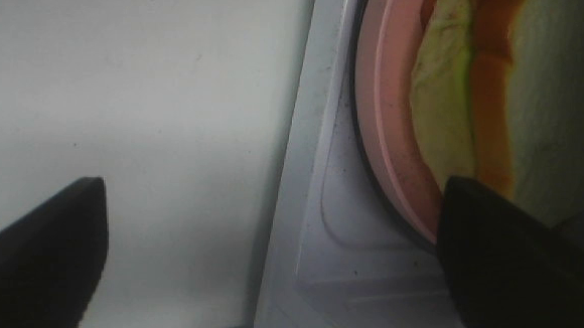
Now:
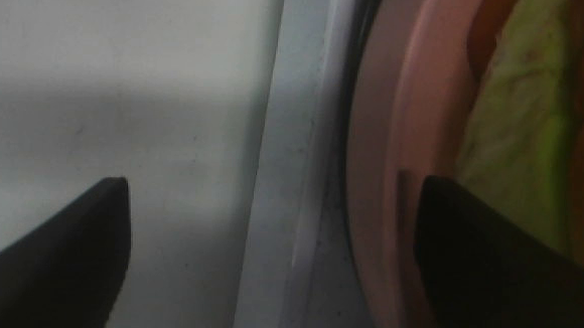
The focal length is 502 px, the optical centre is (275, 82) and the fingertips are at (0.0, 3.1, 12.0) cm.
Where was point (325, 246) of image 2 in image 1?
[339, 127]
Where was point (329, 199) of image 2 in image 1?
[342, 100]
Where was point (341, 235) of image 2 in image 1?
[348, 123]
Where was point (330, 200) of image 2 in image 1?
[342, 101]
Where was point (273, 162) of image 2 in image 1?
[309, 77]
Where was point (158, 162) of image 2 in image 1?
[237, 81]
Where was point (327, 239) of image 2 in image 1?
[340, 124]
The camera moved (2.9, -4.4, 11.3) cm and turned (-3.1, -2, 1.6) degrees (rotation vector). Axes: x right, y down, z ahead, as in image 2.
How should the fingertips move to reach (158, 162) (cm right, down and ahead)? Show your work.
Same point in image 1: (237, 81)
Lens distortion: small
Corrected for the turn = (237, 81) rotated by (3.1, 2, -1.6) degrees = (254, 55)
Shift in y = 55 - 162 = -107 px
Pixels from centre = 55 - 82 = -27 px
Depth = (focal length · move down - pixels from centre · move ahead) / shift = (502 · (-4.4) - (-27) · 11.3) / (-107) = (-2208.8 - (-305.1)) / (-107) = -1903.7 / (-107) = 17.8 cm
Right of the camera = (x - centre x) · depth / focal length = (158 - 275) · 17.8 / 502 = -4.1 cm
Down from the camera = (y - centre y) · depth / focal length = (162 - 82) · 17.8 / 502 = 2.8 cm
Offset = (right, down, depth) - fingertips = (-4.1, 2.8, 17.8) - (0.0, 3.1, 12.0) = (-4.1, -0.3, 5.8) cm
Between the fingers? no
